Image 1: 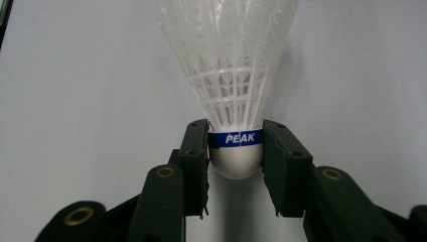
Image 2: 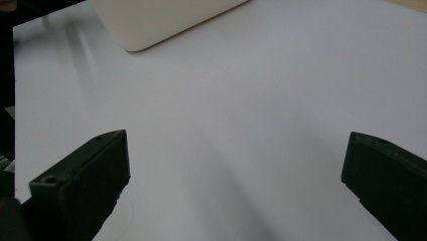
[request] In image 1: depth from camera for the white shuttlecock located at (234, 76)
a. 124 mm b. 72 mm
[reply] b.
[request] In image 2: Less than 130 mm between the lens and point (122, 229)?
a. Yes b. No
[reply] b.
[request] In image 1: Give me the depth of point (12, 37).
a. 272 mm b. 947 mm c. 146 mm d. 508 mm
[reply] c.
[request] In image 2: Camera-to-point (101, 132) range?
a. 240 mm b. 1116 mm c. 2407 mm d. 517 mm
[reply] a.
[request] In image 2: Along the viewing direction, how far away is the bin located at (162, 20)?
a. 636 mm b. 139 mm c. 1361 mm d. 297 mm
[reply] d.
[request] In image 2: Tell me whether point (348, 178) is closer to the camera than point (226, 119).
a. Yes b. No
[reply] a.
